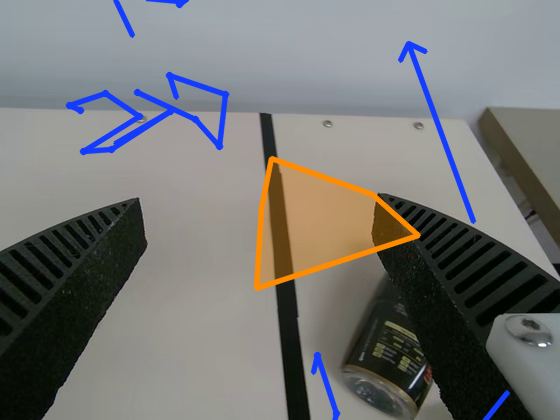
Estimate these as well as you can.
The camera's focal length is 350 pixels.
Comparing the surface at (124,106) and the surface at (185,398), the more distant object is the surface at (124,106).
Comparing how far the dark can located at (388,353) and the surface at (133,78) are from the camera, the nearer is the dark can located at (388,353).
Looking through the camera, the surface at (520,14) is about 46.2 cm away.
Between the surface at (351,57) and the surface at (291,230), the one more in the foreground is the surface at (291,230).
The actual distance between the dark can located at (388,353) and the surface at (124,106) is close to 48.4 cm.
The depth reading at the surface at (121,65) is 46.1 cm.
